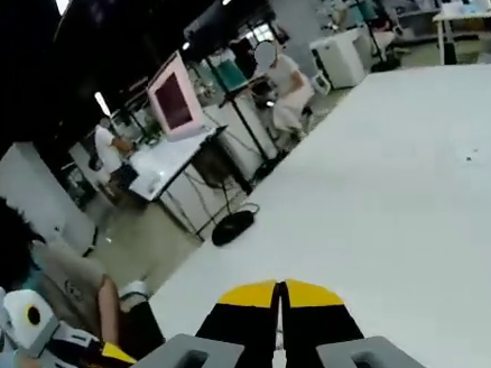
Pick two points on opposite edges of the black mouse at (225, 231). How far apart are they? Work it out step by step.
True size ≈ 11.2 cm
Edge pixels: (212, 242), (249, 211)
Apparent size = √((249 - 212)² + (242 - 211)²) = 48 px
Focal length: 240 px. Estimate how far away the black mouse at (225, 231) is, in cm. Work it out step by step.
Distance from the camera = focal length · true size / apparent size = 240 · 11.2 / 48 = 56.0 cm
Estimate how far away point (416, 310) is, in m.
0.22
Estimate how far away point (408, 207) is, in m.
0.35
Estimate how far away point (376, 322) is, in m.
0.24
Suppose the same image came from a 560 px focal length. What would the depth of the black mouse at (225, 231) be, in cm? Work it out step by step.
Distance from the camera = focal length · true size / apparent size = 560 · 11.2 / 48 = 130.7 cm
